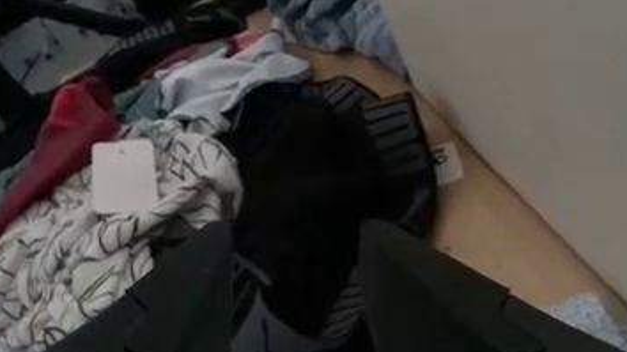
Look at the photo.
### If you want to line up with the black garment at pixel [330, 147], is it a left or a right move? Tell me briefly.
Hmm, right.

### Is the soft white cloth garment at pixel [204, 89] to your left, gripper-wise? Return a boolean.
true

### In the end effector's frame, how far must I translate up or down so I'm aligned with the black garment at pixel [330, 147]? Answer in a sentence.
In the end effector's frame, the vertical correction needed to align with the black garment at pixel [330, 147] is 5.1 centimeters down.

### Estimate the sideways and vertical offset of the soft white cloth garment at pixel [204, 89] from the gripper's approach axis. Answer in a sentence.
Move the gripper 4.0 centimeters left and 5.4 centimeters down.

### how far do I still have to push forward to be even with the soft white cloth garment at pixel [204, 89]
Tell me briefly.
32.7 centimeters forward.

